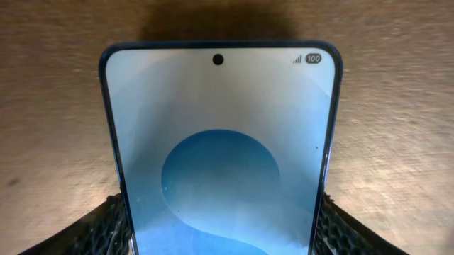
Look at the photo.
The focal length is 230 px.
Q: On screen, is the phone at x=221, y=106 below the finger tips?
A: no
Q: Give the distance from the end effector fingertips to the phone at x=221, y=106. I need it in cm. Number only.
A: 4.6
